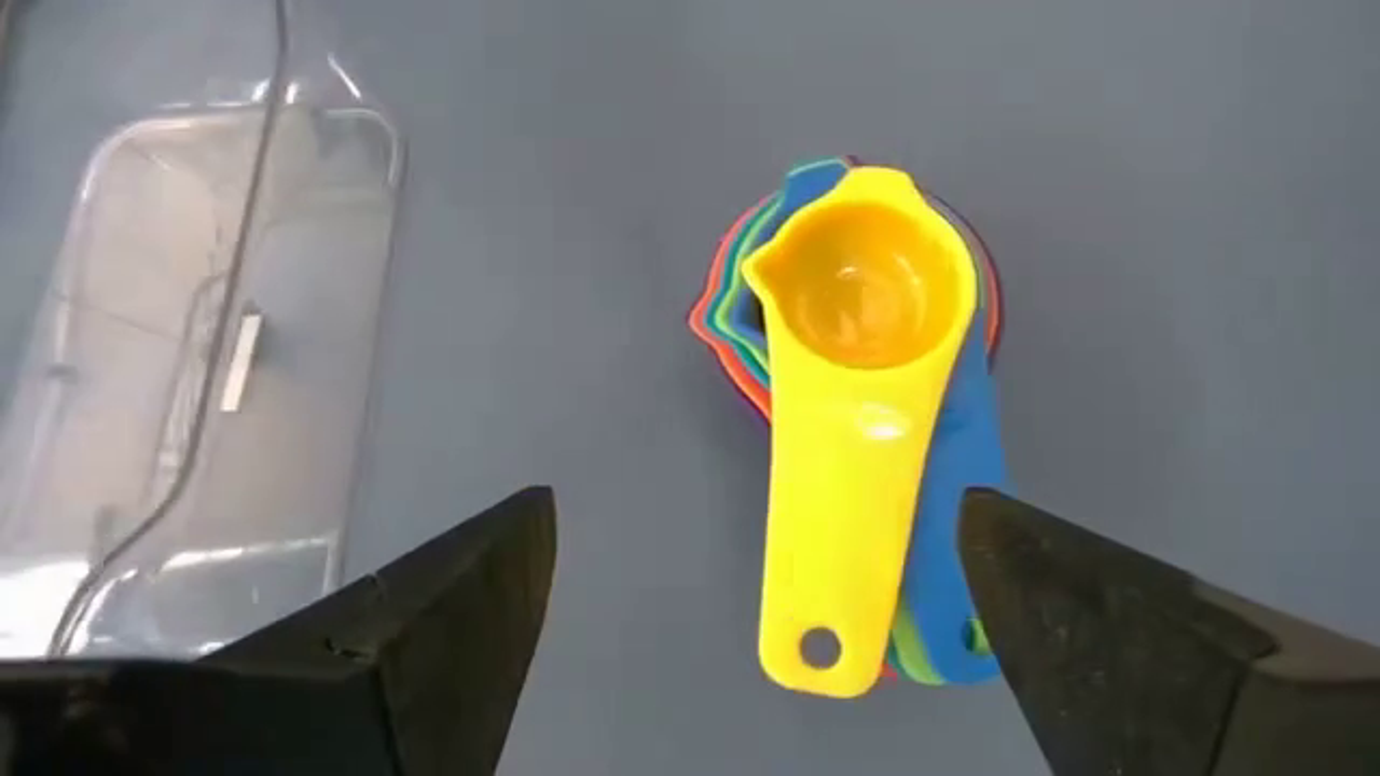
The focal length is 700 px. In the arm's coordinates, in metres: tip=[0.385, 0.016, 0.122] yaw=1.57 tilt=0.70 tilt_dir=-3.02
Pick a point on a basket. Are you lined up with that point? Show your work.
Basket: pixel (197, 367)
Going straight down, the gripper lands at: (767, 566)
Offset right in the picture ~ -0.221 m
Offset up in the picture ~ 0.084 m
Picture right, in the arm's axes = (cos(yaw), sin(yaw)) = (cos(1.57), sin(1.57)) = (0.001, 1.000)
Picture up, in the arm's axes = (-sin(yaw), cos(yaw)) = (-1.000, 0.001)
Move = offset right * picture right + offset up * picture up = -0.221 * (0.001, 1.000) + 0.084 * (-1.000, 0.001) = (-0.084, -0.221) m
Goal = tip + move = (0.385, 0.016) + (-0.084, -0.221) = (0.301, -0.205) m
Distance to move = sqrt((-0.084)**2 + (-0.221)**2) = 0.236 m
Lined up (within 0.02 m)? 0.236 >= 0.02, so no
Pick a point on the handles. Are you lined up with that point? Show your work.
Handles: pixel (863, 583)
Going straight down, the gripper lands at: (767, 566)
Offset right in the picture ~ 0.024 m
Offset up in the picture ~ -0.005 m
Picture right, in the arm's axes = (cos(yaw), sin(yaw)) = (cos(1.57), sin(1.57)) = (0.001, 1.000)
Picture up, in the arm's axes = (-sin(yaw), cos(yaw)) = (-1.000, 0.001)
Move = offset right * picture right + offset up * picture up = 0.024 * (0.001, 1.000) + (-0.005) * (-1.000, 0.001) = (0.005, 0.024) m
Goal = tip + move = (0.385, 0.016) + (0.005, 0.024) = (0.390, 0.040) m
Distance to move = sqrt(0.005**2 + 0.024**2) = 0.025 m
Lined up (within 0.02 m)? 0.025 >= 0.02, so no
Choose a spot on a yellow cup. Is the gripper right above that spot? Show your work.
Yellow cup: pixel (861, 298)
Going straight down, the gripper lands at: (767, 566)
Offset right in the picture ~ 0.030 m
Offset up in the picture ~ 0.075 m
Picture right, in the arm's axes = (cos(yaw), sin(yaw)) = (cos(1.57), sin(1.57)) = (0.001, 1.000)
Picture up, in the arm's axes = (-sin(yaw), cos(yaw)) = (-1.000, 0.001)
Move = offset right * picture right + offset up * picture up = 0.030 * (0.001, 1.000) + 0.075 * (-1.000, 0.001) = (-0.075, 0.030) m
Goal = tip + move = (0.385, 0.016) + (-0.075, 0.030) = (0.310, 0.046) m
Distance to move = sqrt((-0.075)**2 + 0.030**2) = 0.081 m
Lined up (within 0.02 m)? 0.081 >= 0.02, so no
